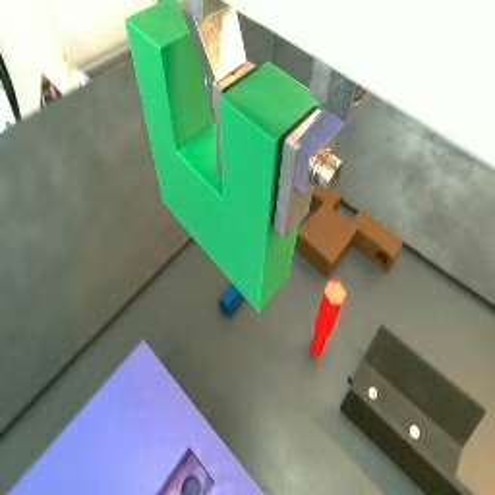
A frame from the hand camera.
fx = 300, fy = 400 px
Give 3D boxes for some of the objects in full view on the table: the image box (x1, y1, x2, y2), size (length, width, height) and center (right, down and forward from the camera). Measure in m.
1. red peg: [311, 280, 346, 358], [0.023, 0.021, 0.100], [0.088, 0.068, 0.351] m

